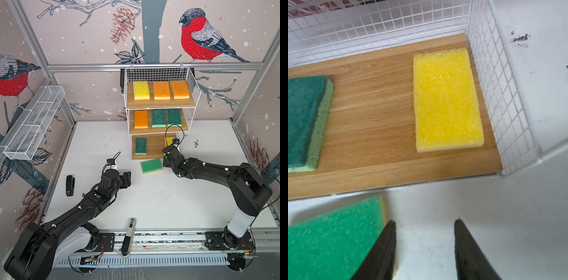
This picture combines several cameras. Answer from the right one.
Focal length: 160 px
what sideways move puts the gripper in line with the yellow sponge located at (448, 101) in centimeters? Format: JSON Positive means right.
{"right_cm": 2.8}
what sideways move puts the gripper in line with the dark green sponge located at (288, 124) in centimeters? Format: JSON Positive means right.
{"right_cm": -16.1}
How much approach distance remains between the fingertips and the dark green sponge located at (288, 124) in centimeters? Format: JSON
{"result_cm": 11.4}
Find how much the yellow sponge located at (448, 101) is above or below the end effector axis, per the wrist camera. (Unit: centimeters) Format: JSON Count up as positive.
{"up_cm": 4.4}
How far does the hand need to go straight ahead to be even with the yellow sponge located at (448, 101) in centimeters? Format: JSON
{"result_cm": 10.8}
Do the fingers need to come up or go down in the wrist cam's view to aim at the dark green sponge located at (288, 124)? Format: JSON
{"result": "up"}
